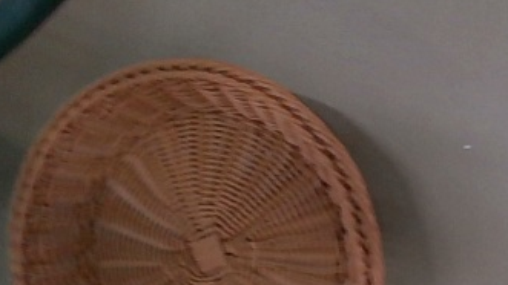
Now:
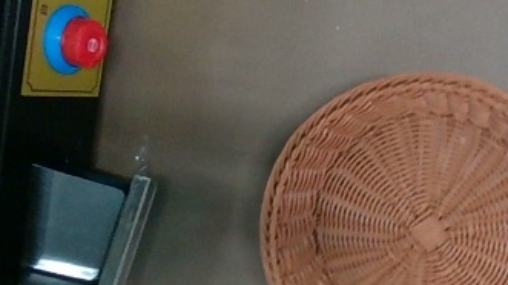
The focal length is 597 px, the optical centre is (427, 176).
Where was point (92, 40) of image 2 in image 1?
out of view
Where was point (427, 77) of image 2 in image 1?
[220, 68]
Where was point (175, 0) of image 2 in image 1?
out of view
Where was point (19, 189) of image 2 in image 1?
out of view
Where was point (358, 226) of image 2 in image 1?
[138, 226]
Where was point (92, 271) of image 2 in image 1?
out of view
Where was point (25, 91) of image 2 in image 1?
out of view
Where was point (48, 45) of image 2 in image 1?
out of view
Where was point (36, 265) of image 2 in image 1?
out of view
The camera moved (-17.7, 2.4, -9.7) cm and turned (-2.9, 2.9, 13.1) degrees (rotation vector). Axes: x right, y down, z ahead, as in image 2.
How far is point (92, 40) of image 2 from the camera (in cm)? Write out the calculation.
Match in image 1: out of view, so can't triangulate
Estimated depth ~ 49.9 cm
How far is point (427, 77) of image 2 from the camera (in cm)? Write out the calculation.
Match in image 1: (220, 68)
Lens distortion: small
Without the rotation = (220, 68) rotated by (2.9, -2.9, -13.1) degrees = (160, 89)
Disparity in x = 160 - 427 = -267 px
Pixels from centre = 160 - 427 = -267 px
Depth = (focal length * move right - pixels from centre * move ahead) / disparity = (597 * (-17.7) - (-267) * (-9.7)) / (-267) = (-10566.9 - 2589.9) / (-267) = -13156.8 / (-267) = 49.3 cm
